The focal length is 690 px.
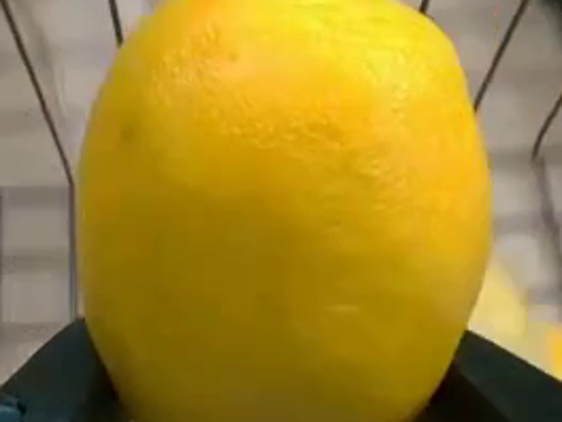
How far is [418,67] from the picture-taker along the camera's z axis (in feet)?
0.242

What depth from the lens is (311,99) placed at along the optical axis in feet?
0.226

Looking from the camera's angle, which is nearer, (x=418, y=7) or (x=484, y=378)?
(x=484, y=378)

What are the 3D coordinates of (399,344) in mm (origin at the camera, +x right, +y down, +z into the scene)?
(12, 14, 75)

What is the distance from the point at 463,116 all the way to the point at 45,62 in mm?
227

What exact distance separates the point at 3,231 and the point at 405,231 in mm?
208

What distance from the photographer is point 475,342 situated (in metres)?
0.094

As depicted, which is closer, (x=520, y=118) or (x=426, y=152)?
(x=426, y=152)

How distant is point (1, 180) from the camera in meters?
0.251

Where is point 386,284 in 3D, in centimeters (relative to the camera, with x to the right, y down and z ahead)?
(1.0, 0.8, 7.2)

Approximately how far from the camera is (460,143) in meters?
0.076

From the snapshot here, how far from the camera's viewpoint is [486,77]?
0.277 meters

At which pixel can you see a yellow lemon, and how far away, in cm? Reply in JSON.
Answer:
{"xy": [286, 197], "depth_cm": 6.9}

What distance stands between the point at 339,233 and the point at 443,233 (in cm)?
1.2

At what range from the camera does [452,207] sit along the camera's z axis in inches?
2.93

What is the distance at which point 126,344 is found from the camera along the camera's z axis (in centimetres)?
7.6

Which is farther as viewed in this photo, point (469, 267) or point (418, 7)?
point (418, 7)
